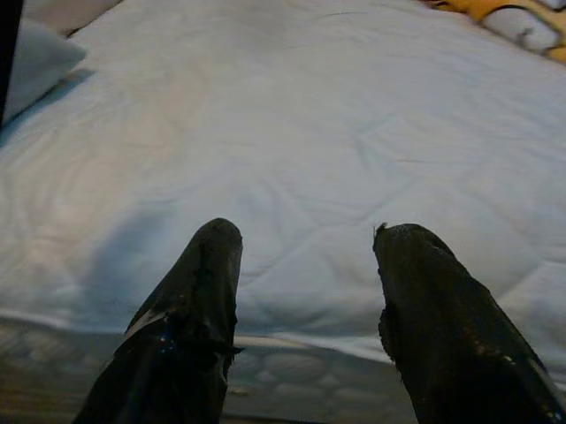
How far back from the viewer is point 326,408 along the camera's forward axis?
1.361ft

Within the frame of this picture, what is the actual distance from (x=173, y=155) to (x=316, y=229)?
0.198 meters

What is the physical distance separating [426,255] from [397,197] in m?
0.262

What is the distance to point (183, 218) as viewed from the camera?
13.48 inches

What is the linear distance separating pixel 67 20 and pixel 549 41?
95.5 cm

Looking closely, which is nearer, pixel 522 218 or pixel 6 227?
pixel 522 218

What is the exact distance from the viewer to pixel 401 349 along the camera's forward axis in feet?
0.249

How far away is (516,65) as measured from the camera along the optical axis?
46.2 centimetres

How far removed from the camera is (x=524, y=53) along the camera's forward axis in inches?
18.94

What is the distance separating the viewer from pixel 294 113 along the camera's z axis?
44.4cm

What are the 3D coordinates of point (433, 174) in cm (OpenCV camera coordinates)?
(14.7, -3.3, 34.0)

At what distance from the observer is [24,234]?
359mm

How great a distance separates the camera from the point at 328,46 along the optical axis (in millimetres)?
585

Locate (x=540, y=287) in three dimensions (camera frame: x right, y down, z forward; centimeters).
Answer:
(21.0, 6.5, 28.3)

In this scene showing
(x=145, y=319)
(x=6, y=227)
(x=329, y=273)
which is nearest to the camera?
(x=145, y=319)

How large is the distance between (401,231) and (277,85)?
1.483ft

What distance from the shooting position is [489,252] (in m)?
0.293

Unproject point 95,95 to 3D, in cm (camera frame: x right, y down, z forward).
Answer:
(-28.7, -17.3, 54.1)

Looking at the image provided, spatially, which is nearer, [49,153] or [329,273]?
[329,273]

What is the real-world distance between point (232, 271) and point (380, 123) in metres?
0.366

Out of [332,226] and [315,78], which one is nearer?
[332,226]

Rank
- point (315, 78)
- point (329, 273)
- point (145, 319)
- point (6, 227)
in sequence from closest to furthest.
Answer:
point (145, 319) → point (329, 273) → point (6, 227) → point (315, 78)

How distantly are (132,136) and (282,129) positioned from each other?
0.628 ft
